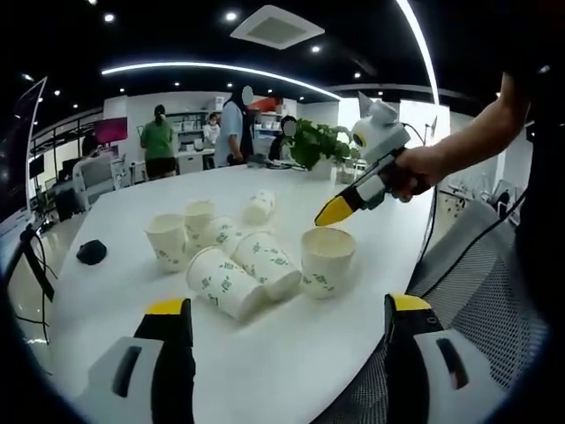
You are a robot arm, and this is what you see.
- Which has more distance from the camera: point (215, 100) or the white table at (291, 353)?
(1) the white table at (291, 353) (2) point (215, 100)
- (2)
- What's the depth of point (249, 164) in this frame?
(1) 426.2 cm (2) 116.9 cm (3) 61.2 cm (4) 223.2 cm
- (2)
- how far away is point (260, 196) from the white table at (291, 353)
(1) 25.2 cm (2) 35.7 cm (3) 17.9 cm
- (2)
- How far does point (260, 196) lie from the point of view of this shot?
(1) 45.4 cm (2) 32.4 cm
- (1)
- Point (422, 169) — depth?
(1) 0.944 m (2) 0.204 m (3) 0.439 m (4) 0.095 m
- (2)
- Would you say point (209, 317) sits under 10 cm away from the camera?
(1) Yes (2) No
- (2)
